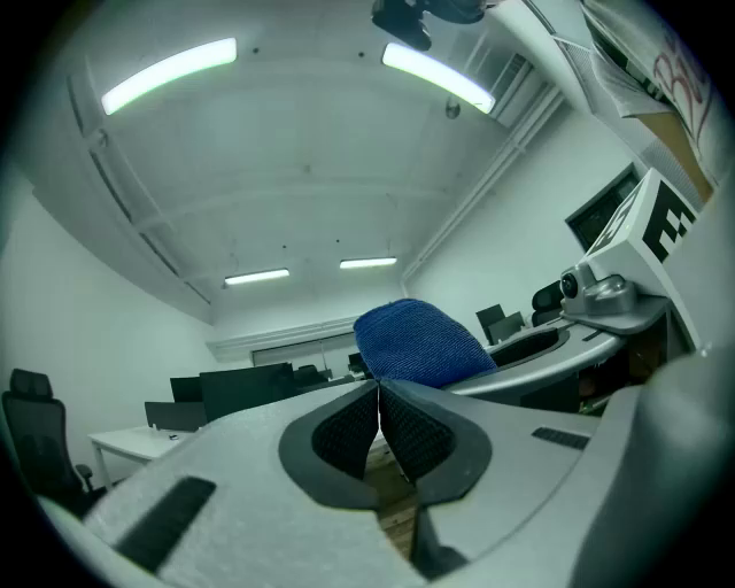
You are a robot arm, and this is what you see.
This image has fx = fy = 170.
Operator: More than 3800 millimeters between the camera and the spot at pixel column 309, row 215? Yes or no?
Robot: No
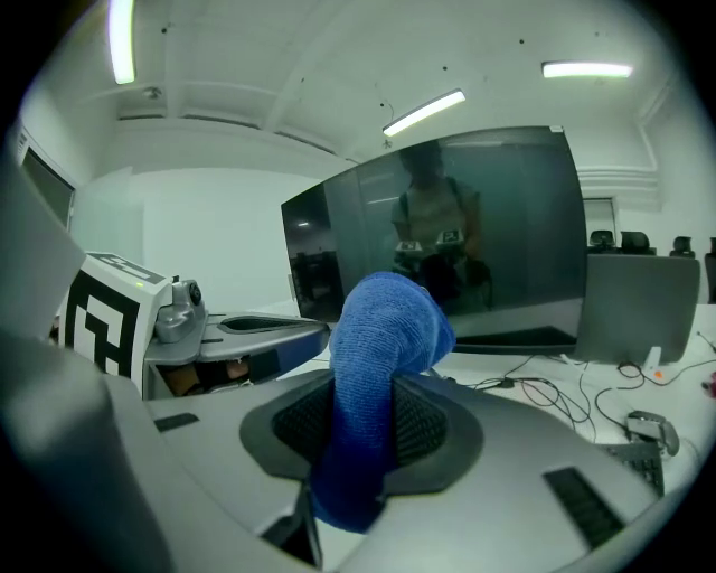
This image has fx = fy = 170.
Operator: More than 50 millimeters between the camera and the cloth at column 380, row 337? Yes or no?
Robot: Yes
